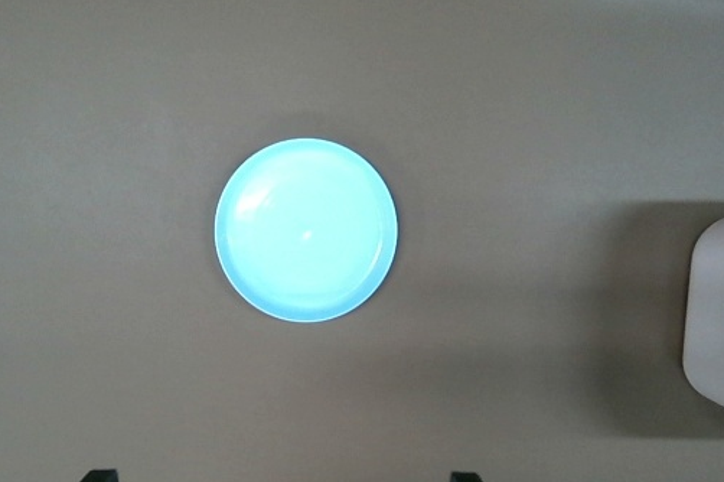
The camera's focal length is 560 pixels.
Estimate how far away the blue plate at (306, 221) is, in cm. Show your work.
True size ~ 18.5 cm
Opposite edges: (306, 139), (306, 321)
Apparent size = 321 - 139 = 182 px
Distance = focal length * true size / apparent size = 560 * 18.5 / 182 = 56.9 cm
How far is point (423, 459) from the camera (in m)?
0.616
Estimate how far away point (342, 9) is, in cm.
56.2
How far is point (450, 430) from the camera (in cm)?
61.3
